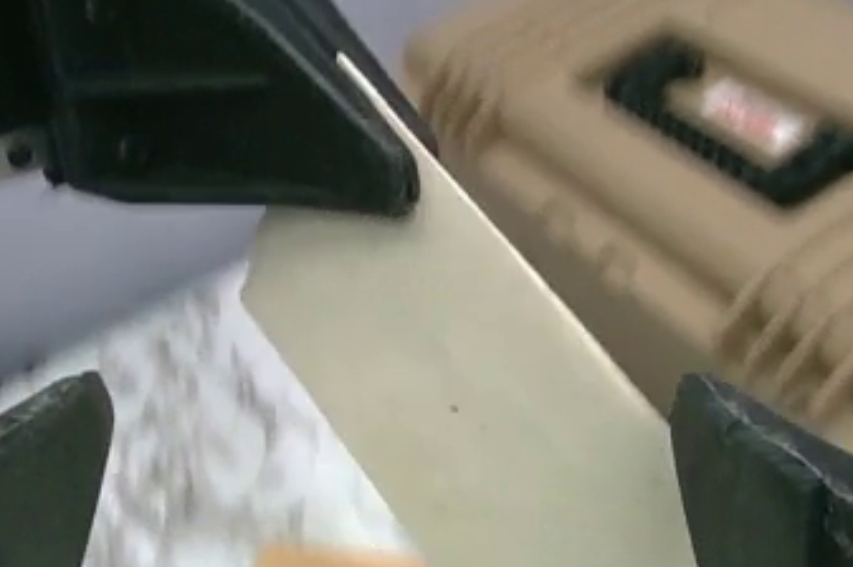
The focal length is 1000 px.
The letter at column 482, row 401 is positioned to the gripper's right.
